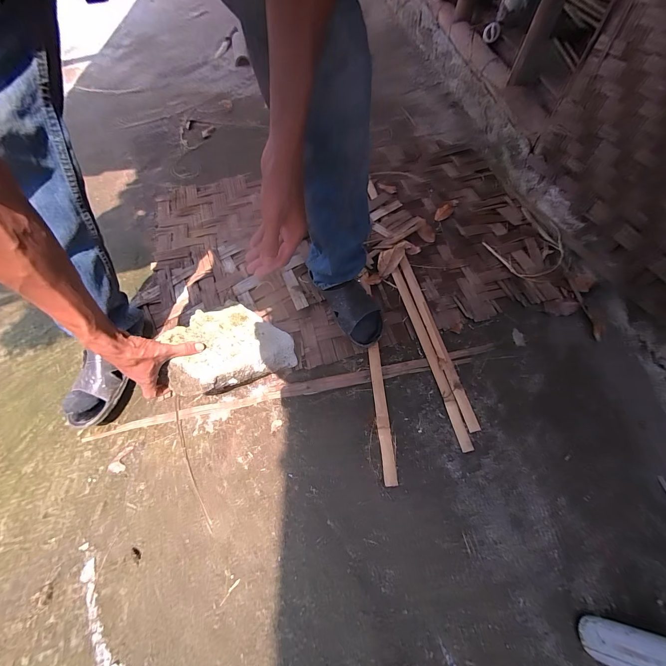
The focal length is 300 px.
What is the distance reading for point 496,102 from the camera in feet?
3.330

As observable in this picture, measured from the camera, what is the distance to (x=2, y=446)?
0.601 m

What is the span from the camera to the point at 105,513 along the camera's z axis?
54.6 centimetres

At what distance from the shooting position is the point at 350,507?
55.0 centimetres

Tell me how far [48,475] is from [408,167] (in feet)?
4.092

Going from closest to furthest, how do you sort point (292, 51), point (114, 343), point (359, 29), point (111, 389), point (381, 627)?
point (292, 51) < point (359, 29) < point (114, 343) < point (381, 627) < point (111, 389)

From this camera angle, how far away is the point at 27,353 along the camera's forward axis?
0.710 meters

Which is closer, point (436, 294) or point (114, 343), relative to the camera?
point (114, 343)

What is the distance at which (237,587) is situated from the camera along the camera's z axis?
49.4 cm

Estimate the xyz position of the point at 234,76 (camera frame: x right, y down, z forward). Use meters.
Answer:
(-0.461, -1.196, 1.390)

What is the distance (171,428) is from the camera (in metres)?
0.623

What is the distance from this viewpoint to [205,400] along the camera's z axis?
65.3cm

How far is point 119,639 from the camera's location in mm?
462

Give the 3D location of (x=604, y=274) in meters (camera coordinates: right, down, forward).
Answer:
(0.638, -0.136, 0.709)

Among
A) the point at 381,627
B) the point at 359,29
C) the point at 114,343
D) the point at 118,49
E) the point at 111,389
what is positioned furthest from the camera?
the point at 118,49

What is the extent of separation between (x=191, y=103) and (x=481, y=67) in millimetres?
1178

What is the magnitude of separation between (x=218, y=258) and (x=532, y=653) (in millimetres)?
999

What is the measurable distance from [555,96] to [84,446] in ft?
5.040

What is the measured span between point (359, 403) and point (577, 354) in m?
0.501

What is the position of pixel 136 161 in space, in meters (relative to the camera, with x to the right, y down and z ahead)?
(-0.719, -0.623, 1.085)

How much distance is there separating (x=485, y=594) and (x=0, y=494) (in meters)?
0.879

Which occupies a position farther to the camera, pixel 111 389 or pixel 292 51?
pixel 111 389
